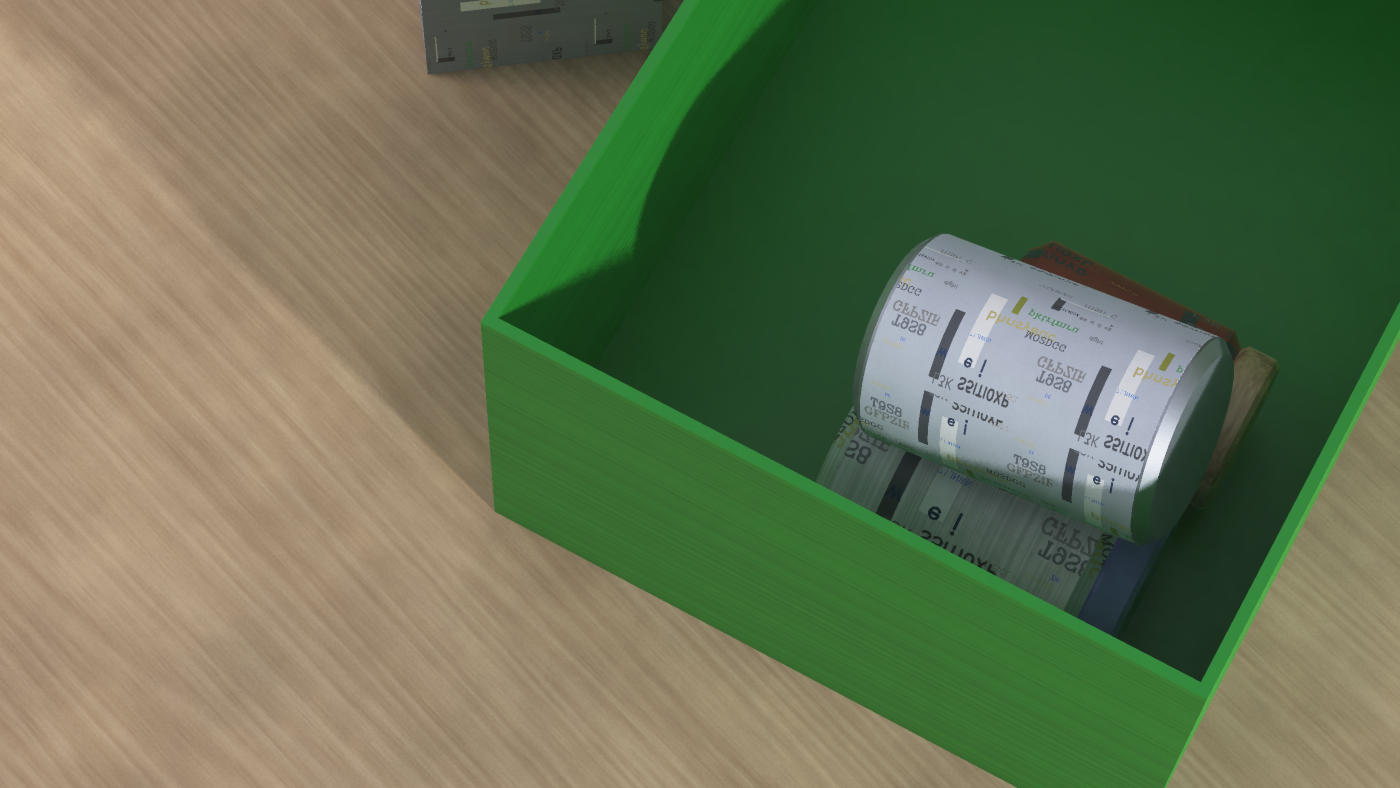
[INFO] depth at the can seen at (1043, 387): 1.20 meters.
[INFO] pixel (675, 393) depth: 1.36 meters.
[INFO] point-to-point distance the can seen at (1043, 387)–pixel (675, 393): 0.20 meters.
[INFO] spatial distance pixel (1174, 562) to pixel (1304, 719): 0.07 meters.
[INFO] 3D distance between pixel (124, 35) and pixel (1006, 586): 0.45 meters.
